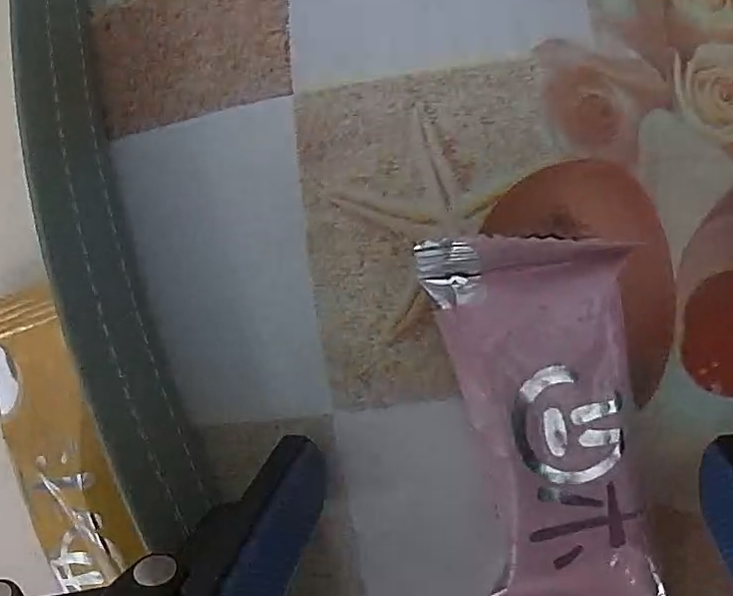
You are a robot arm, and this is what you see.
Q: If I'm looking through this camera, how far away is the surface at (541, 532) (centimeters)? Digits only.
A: 10.5
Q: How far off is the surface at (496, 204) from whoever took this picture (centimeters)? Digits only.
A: 11.5
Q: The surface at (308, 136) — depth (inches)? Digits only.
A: 4.8
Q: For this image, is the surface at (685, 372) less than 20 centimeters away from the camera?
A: Yes
